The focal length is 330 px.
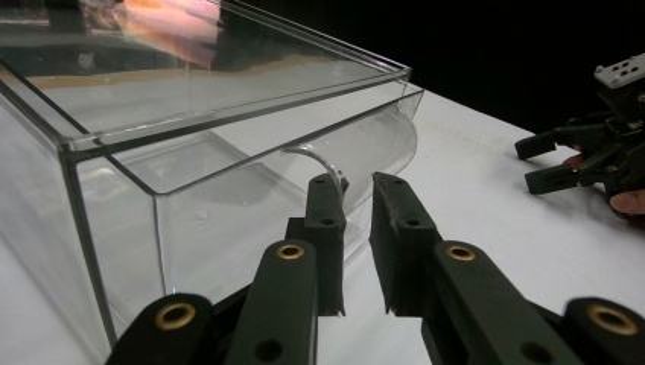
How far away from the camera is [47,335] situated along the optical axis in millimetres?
135

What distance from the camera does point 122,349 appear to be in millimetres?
49

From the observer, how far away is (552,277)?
0.774 ft

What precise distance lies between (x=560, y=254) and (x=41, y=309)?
0.334 m

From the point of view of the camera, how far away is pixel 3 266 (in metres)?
0.154

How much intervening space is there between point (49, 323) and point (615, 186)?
429 millimetres

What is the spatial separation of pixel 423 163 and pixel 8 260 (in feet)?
1.043

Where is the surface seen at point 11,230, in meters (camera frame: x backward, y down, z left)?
(-0.153, 0.022, 0.145)

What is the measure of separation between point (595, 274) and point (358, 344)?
0.692 feet

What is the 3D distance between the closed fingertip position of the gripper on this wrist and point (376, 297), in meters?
0.096

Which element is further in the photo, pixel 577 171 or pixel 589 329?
pixel 577 171

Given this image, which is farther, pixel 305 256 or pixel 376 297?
pixel 376 297

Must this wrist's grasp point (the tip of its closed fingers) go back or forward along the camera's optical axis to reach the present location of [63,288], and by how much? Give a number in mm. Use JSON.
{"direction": "forward", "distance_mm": 33}

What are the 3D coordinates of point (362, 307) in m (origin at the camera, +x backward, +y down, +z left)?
(-0.180, 0.068, -0.022)

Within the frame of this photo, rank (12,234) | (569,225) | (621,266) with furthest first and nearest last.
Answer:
(569,225) > (621,266) > (12,234)

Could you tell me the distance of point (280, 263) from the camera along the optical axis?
6.7cm

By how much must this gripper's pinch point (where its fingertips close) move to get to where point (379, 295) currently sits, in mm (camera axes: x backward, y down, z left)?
(-76, 57, -23)

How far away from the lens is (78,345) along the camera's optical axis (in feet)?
0.439

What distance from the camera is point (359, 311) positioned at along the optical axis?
178mm

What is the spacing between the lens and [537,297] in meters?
0.216

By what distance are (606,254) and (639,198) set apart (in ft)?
0.239

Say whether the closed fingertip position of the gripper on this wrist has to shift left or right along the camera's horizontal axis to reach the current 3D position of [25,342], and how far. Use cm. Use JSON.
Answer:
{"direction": "left", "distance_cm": 12.8}

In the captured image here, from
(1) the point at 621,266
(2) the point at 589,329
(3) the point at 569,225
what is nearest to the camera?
(2) the point at 589,329

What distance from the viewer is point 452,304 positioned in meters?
0.060

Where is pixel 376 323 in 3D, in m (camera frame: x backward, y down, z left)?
(-0.174, 0.074, -0.028)

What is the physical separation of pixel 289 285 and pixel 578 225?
0.347 metres

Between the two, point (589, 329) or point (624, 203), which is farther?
point (624, 203)
